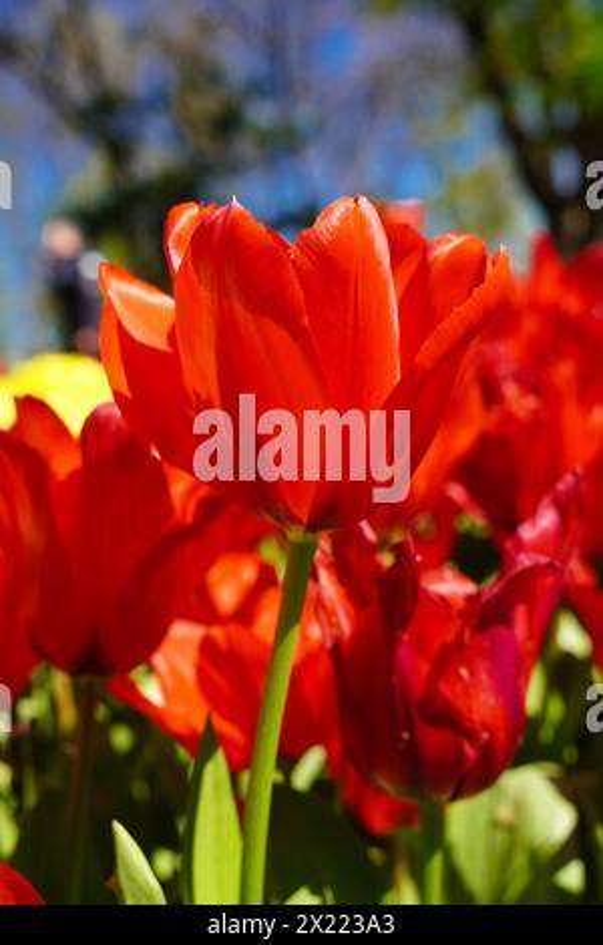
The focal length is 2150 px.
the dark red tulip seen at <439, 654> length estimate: 8 centimetres
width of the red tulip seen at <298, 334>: 8 centimetres
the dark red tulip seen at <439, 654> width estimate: 5 centimetres
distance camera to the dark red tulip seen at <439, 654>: 46 centimetres
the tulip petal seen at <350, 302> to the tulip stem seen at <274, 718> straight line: 8 centimetres
